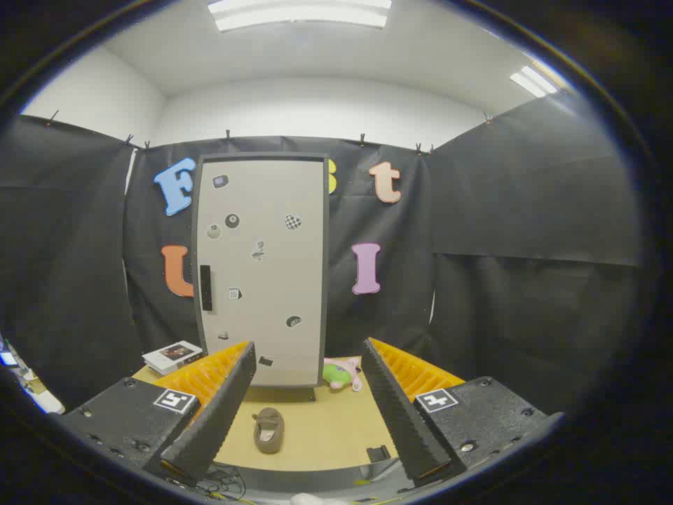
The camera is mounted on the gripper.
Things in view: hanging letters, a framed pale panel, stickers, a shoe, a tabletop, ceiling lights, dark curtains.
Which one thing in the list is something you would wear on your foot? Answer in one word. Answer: Shoe
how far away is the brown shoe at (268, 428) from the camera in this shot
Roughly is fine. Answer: 479 mm
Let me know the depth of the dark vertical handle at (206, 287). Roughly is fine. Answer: 561 mm
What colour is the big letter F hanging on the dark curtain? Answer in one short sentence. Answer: The letter F is blue.
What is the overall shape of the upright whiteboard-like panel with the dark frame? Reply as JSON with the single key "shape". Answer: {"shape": "rectangle"}
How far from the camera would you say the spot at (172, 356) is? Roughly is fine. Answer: 652 mm
